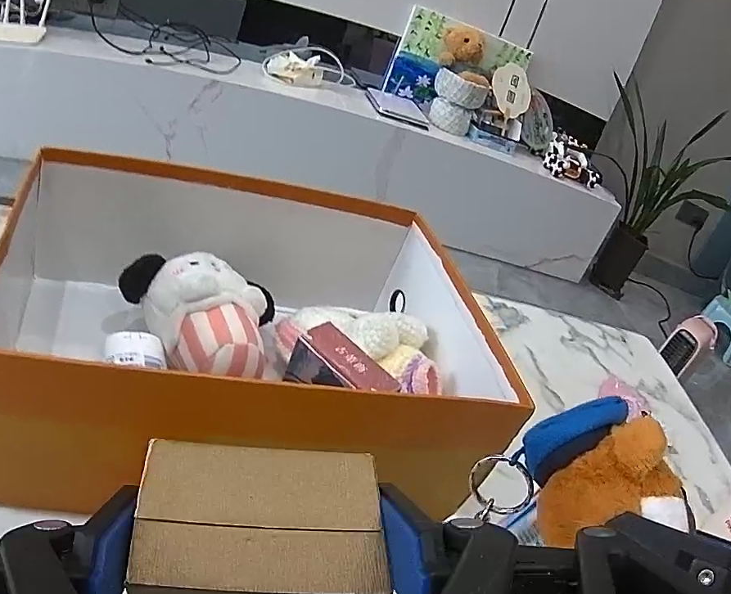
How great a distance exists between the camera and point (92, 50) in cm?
127.2

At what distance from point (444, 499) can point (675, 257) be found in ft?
7.627

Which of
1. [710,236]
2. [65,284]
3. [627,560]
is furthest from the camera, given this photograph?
[710,236]

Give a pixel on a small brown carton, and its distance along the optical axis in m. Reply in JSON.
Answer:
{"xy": [255, 543], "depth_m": 0.110}

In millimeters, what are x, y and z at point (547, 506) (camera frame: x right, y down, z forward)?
(65, 70, 196)

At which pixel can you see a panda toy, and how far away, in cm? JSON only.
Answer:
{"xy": [198, 314], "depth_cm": 37.7}

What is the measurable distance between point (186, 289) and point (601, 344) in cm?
51.4

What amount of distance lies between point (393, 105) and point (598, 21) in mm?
749

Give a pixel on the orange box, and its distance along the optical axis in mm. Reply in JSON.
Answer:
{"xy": [227, 412], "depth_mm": 266}

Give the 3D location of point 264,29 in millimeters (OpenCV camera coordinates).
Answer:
(-254, -752, 1576)

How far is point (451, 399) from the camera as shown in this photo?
0.991ft

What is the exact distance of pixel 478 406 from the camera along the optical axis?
312 mm

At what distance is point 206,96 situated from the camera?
4.479ft

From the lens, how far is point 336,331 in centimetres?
32.4

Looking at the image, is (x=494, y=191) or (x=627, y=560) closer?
(x=627, y=560)

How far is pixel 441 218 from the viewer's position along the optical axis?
1.695m

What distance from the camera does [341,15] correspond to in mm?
1550

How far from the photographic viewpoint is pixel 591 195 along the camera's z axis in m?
1.739

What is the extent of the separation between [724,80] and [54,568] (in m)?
2.403

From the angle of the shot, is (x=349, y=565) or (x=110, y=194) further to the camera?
(x=110, y=194)
